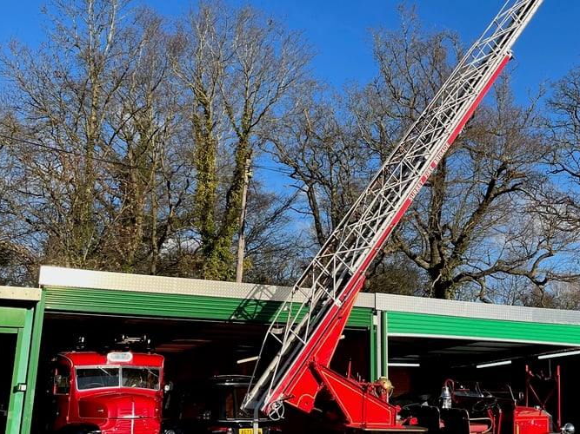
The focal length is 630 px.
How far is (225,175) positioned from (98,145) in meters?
6.46

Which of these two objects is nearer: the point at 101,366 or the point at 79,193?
the point at 101,366

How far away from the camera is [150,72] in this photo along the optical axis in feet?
102

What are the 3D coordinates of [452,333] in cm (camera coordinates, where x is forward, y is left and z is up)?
(1651, -430, -309)

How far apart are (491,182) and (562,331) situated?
40.6 feet

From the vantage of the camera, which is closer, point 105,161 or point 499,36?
point 499,36

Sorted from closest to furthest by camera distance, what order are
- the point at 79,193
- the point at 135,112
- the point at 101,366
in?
the point at 101,366, the point at 79,193, the point at 135,112

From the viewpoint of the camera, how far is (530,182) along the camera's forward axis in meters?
29.0

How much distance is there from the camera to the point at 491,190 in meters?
29.4

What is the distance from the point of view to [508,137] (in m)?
28.5

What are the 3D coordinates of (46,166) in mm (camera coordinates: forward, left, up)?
(24792, 9616, 2009)

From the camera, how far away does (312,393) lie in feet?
38.3

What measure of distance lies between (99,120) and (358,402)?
21.3 meters

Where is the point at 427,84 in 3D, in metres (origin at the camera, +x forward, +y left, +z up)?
(30.07, -6.62, 6.39)

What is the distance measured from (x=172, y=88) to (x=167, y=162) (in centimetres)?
382

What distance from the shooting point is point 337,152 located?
104 ft

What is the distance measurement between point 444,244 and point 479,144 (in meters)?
4.94

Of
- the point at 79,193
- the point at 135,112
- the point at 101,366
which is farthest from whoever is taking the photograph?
the point at 135,112

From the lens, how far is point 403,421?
12.6m

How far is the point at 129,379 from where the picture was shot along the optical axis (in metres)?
12.8

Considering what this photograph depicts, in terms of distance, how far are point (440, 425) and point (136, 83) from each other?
23479mm

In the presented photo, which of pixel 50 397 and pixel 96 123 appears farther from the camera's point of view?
pixel 96 123

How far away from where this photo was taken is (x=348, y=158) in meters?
31.6
